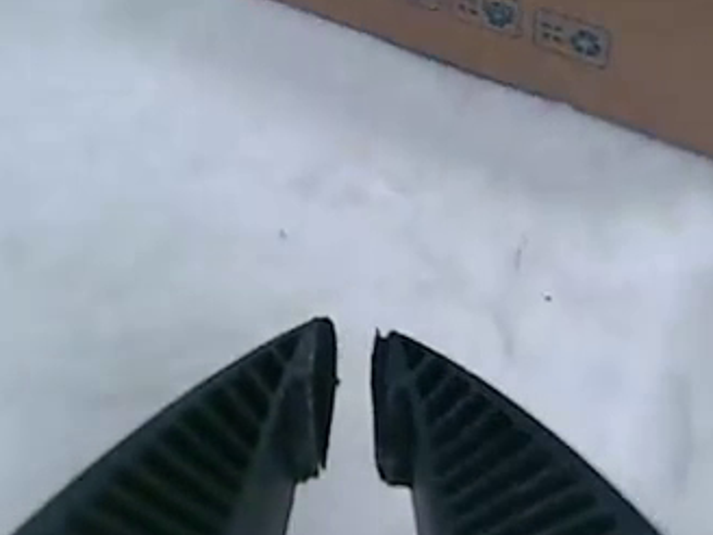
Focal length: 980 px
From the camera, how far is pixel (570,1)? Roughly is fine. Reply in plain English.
About 222 millimeters.
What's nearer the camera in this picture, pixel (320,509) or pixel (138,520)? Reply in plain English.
Pretty sure it's pixel (138,520).
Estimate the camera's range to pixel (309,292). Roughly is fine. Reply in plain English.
238 millimeters, roughly.
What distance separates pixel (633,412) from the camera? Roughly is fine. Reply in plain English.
It's about 208 millimeters away.
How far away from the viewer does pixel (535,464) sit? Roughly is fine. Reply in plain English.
The depth is 109 millimeters.
